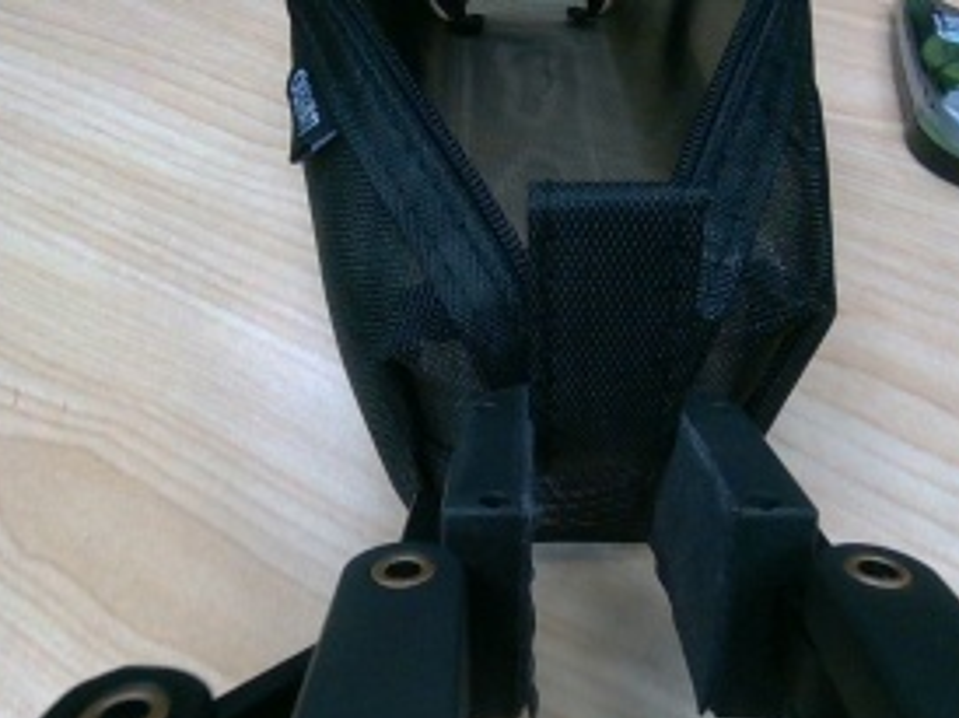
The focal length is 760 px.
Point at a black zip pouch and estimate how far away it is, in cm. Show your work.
Location: (488, 243)
Opposite edges: (323, 271), (831, 271)
Span in the image = 831 - 323 = 508 px
True span ≈ 6.5 cm
Distance = focal length · true span / span in the image = 760 · 6.5 / 508 = 9.7 cm
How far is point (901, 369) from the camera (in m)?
0.172
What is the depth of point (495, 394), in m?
0.094
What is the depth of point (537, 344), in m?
0.088
